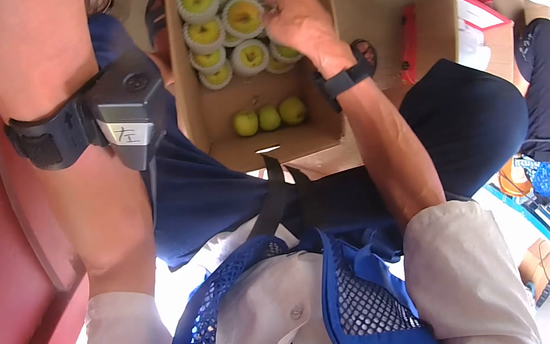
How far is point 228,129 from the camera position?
0.680 m

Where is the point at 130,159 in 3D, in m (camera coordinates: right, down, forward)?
(-0.086, -0.006, 0.145)

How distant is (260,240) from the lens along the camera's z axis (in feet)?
1.000

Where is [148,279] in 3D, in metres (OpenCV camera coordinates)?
(-0.127, 0.112, 0.241)

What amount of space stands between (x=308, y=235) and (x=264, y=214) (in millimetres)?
63

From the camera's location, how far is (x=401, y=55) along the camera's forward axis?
0.701 m

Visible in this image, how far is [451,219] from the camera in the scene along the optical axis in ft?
0.835

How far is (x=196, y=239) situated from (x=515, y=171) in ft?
3.147

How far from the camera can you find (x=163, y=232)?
0.950 ft

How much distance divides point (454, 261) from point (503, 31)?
74.2 centimetres

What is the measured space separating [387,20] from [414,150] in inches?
23.14

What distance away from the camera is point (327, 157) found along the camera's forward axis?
0.785m

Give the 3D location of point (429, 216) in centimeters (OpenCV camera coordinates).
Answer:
(18.0, 5.5, 27.8)

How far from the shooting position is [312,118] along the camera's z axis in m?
0.646

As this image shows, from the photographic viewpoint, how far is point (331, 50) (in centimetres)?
28.9

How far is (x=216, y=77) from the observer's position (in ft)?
1.942
